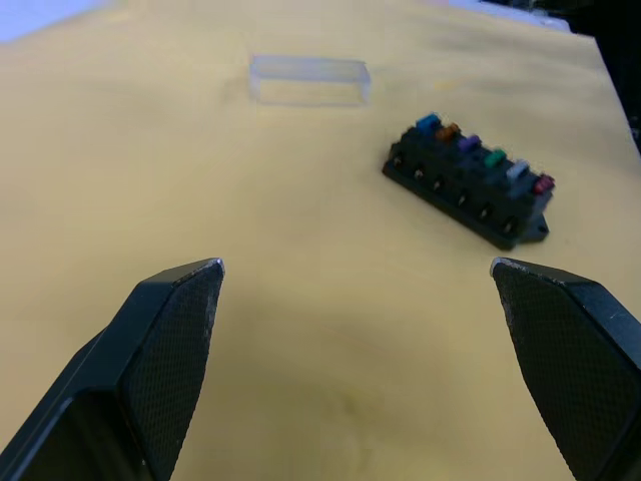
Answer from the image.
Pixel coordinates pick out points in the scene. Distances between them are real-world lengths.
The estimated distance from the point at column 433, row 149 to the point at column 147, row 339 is 22.7 cm.
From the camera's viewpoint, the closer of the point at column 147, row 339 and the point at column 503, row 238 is the point at column 147, row 339.
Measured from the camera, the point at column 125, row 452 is 6.0 cm away.
